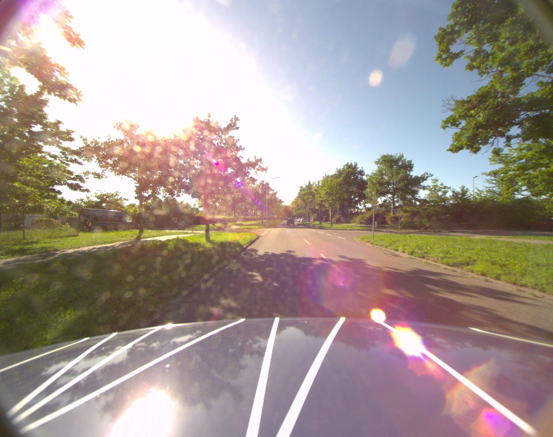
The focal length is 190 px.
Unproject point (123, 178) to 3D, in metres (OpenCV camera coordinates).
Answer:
(-11.19, -3.05, 14.10)

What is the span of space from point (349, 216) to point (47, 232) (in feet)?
155

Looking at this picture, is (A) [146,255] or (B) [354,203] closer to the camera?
(A) [146,255]

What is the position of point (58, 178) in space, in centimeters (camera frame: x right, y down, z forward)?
(-1489, -282, 1318)

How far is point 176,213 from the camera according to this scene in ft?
126

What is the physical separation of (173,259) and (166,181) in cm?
552

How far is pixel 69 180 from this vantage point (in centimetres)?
1349

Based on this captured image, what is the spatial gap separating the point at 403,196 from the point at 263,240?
910 inches

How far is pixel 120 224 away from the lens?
73.3ft

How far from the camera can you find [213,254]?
8457 mm

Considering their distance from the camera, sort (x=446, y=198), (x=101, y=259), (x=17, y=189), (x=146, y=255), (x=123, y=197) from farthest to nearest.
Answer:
(x=123, y=197) → (x=446, y=198) → (x=17, y=189) → (x=146, y=255) → (x=101, y=259)

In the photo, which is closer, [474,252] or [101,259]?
[101,259]

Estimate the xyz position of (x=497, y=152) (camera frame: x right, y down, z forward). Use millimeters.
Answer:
(8421, -2623, 7438)

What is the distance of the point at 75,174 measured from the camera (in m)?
15.0

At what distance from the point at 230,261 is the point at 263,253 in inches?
85.7

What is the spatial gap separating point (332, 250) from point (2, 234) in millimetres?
19657

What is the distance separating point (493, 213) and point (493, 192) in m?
3.75

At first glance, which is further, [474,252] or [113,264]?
[474,252]

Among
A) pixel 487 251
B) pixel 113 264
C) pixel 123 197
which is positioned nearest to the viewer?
pixel 113 264

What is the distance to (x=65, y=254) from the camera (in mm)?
8254

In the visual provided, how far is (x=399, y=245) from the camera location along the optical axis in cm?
1067

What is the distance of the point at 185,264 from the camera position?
672 centimetres

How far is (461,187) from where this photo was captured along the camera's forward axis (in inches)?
1084
